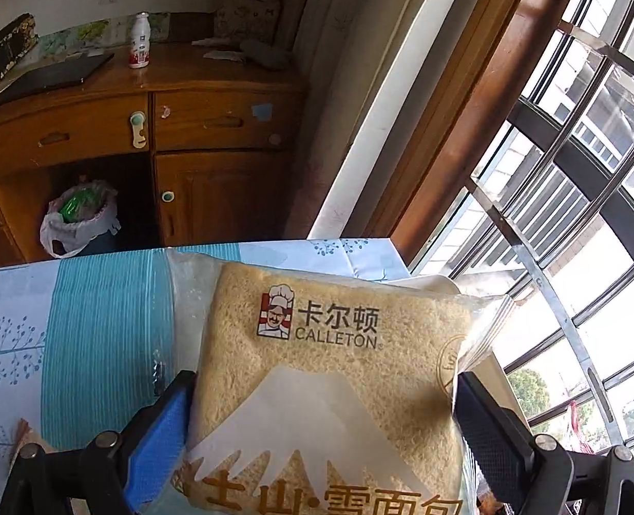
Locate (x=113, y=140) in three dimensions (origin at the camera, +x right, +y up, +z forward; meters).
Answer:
(-0.452, 0.273, 0.567)

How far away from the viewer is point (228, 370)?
0.302 ft

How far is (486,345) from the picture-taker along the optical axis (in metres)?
0.109

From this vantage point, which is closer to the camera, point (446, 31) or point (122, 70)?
point (446, 31)

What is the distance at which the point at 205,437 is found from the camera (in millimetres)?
81

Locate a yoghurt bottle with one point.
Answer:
(138,40)

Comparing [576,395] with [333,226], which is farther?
[333,226]

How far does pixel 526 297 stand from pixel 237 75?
0.733 m

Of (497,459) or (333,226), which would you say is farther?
(333,226)

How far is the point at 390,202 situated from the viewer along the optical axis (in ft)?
2.176

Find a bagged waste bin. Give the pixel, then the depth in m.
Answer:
[78, 217], 0.855 m

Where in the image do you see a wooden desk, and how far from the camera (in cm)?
(202, 119), 62.0 cm

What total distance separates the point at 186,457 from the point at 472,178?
2.070 feet

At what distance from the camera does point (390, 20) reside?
0.366 meters

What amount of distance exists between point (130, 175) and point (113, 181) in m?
0.068

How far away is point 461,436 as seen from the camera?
8.7cm

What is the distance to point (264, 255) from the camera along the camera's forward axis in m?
0.375

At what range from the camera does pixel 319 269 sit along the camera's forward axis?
384mm

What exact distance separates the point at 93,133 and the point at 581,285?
96.9 cm

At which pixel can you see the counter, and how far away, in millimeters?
[84, 319], 258 millimeters

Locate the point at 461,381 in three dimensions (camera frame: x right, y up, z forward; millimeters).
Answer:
(48, -40, 91)
